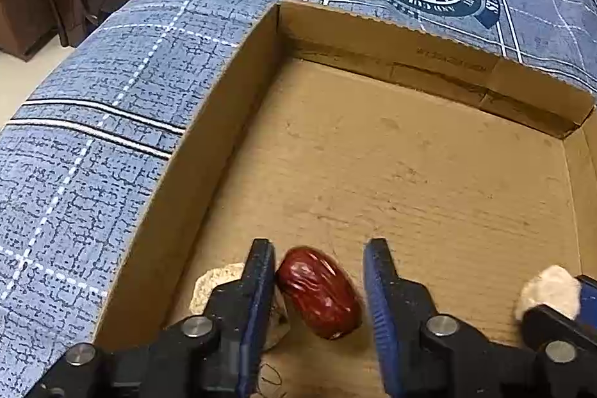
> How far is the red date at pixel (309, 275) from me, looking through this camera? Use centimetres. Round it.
12
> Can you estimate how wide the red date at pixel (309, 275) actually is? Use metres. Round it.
0.02
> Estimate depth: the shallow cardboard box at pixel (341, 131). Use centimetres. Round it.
20
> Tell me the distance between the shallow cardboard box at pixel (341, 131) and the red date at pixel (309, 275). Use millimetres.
93
